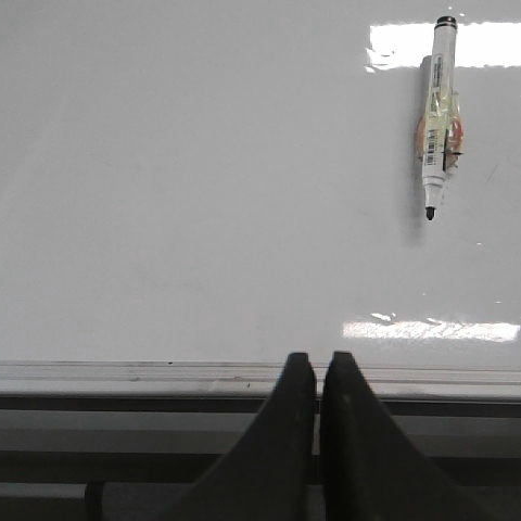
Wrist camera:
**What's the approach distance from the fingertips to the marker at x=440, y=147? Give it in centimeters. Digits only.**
23.4

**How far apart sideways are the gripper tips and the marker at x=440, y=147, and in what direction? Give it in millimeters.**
right 78

